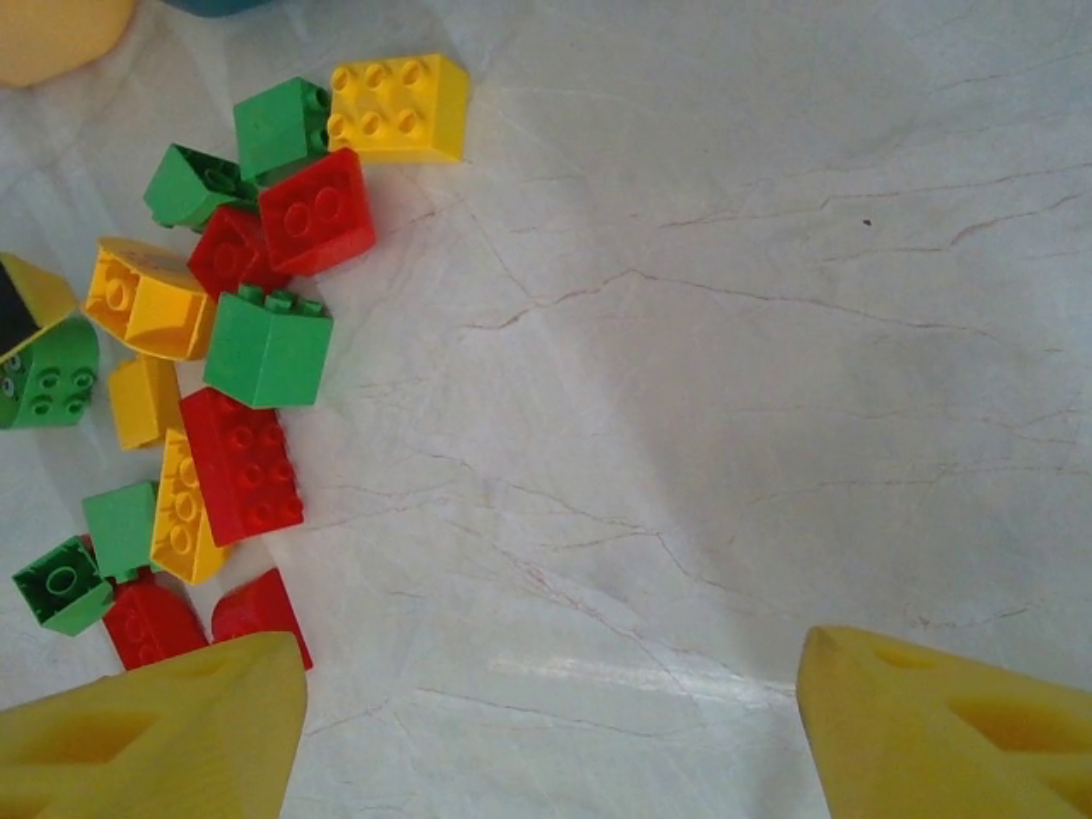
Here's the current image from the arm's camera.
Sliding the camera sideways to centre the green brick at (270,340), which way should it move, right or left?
left
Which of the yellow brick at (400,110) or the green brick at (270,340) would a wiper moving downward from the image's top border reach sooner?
the yellow brick
